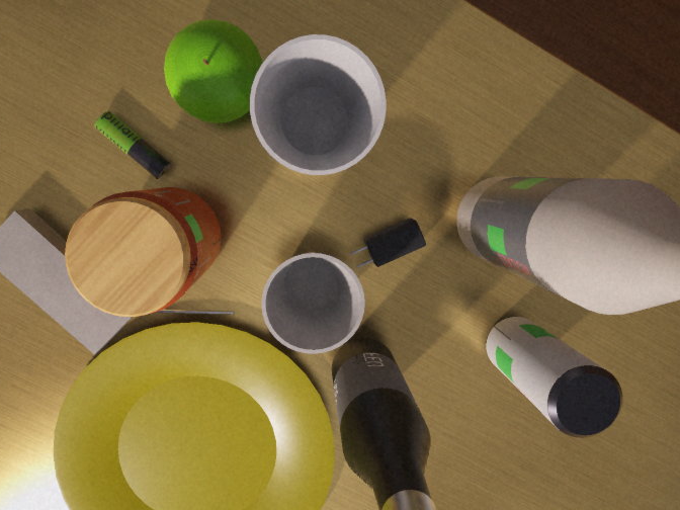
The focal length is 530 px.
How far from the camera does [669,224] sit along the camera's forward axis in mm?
252

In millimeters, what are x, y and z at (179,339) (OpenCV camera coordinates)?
(-142, 75, 466)

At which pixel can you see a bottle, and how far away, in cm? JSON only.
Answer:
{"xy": [615, 246], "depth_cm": 26.4}

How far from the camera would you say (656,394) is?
0.520m

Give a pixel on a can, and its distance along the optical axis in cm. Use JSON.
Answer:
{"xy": [556, 377], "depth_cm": 37.2}

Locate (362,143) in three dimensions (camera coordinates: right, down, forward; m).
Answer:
(0.016, -0.079, 0.376)

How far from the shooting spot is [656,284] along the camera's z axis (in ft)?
0.819

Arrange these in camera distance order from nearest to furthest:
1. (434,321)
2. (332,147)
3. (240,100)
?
(240,100) < (332,147) < (434,321)

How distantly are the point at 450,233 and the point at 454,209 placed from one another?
0.021 m

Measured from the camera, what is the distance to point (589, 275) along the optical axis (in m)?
0.280

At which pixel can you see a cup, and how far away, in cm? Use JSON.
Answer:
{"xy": [318, 104], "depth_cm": 45.2}

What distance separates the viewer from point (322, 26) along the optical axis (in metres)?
0.447

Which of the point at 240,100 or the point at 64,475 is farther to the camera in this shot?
the point at 64,475

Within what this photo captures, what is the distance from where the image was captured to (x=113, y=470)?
19.22 inches

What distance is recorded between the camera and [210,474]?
1.632 ft

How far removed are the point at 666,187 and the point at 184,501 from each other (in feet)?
1.742

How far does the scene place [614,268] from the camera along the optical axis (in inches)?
10.43

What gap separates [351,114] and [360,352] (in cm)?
20.0

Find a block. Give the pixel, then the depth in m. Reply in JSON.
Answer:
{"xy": [47, 277], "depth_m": 0.437}

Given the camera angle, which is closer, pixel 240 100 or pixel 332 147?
pixel 240 100

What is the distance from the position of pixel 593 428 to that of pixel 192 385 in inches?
12.95
